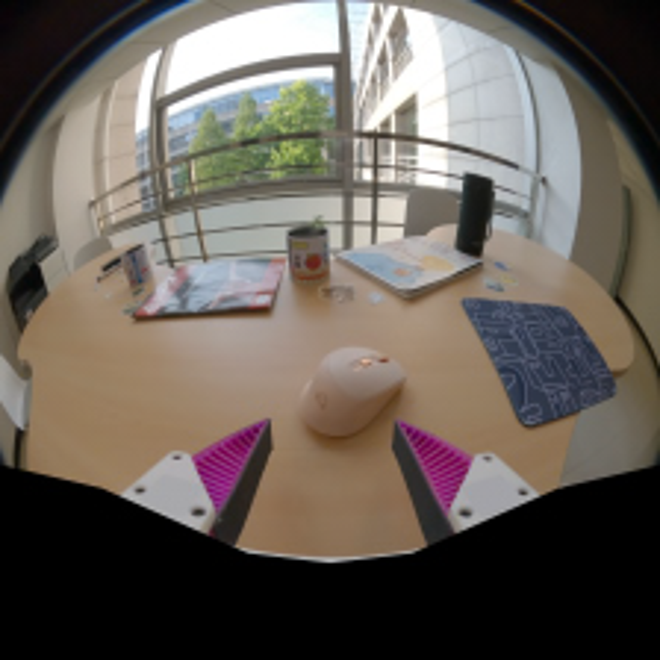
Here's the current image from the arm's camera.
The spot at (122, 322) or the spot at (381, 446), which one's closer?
spot at (381, 446)
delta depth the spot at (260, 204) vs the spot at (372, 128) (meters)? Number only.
0.31
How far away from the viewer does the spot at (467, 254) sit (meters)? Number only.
0.54
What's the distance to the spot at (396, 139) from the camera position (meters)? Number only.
1.26
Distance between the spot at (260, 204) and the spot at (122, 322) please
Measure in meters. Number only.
1.53
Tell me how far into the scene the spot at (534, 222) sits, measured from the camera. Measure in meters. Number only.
1.43
